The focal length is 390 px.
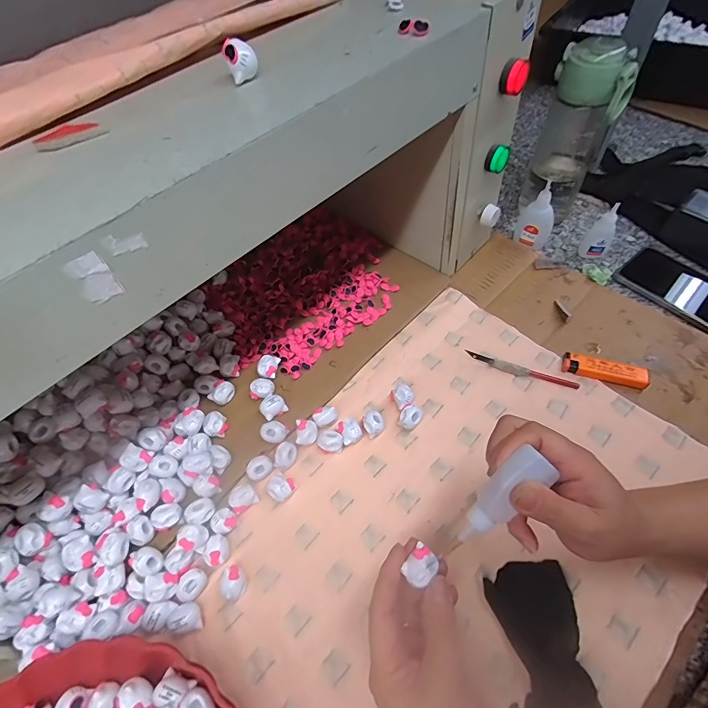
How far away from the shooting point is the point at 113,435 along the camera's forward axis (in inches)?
14.74

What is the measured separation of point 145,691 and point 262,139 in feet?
1.22

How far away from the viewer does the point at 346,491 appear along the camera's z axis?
37.4 centimetres

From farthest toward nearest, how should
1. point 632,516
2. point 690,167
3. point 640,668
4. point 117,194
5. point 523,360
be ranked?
point 690,167 > point 523,360 > point 640,668 > point 632,516 > point 117,194

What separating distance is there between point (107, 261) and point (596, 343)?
46.4 cm

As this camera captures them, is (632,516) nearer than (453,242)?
Yes

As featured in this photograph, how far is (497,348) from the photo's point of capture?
44.6 cm

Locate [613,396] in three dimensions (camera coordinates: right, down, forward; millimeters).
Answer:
(266, 44, 402)

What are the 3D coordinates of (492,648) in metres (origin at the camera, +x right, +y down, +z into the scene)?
(0.106, 0.226, 0.301)

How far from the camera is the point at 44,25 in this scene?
1.00 meters

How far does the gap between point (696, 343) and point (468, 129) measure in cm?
33.5

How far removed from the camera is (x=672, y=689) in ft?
0.93

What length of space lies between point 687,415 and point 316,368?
376mm

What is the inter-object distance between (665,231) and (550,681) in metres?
0.51

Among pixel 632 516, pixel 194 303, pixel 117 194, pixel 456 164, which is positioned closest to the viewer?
pixel 117 194

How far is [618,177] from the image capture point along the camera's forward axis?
588 mm

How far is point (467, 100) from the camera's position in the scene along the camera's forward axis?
1.104 ft

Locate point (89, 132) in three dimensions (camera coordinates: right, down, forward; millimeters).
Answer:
(-163, -136, 241)

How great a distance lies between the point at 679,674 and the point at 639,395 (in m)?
0.23

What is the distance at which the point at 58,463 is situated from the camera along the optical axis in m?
0.35

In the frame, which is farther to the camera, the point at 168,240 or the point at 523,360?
the point at 523,360

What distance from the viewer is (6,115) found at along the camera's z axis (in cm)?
23.8

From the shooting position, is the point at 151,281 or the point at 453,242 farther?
the point at 453,242
